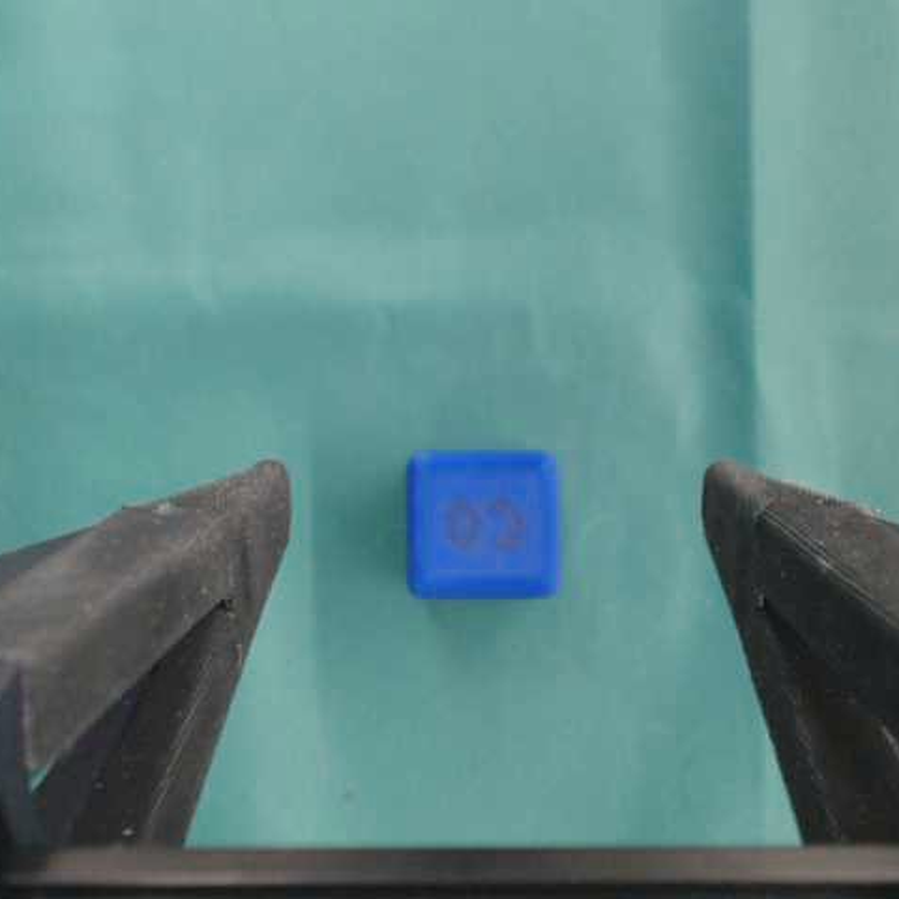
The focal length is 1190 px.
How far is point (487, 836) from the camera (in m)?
0.343
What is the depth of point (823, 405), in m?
0.354
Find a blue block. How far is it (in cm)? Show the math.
Position in the image: (484, 523)
Endpoints: (407, 525), (560, 525)
Size in the image = 560 - 407 = 153 px
Real size ~ 4.0 cm
Depth = focal length * real size / size in the image = 1190 * 4.0 / 153 = 31.1 cm
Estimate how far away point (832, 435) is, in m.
0.353
